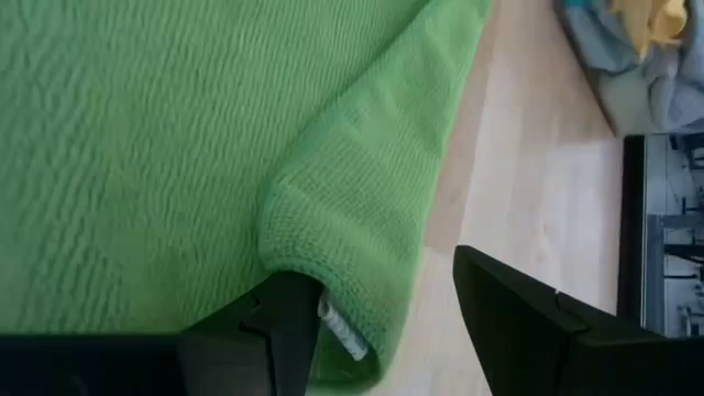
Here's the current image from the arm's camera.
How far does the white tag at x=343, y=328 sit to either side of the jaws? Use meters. 0.013m to the left, roughly.
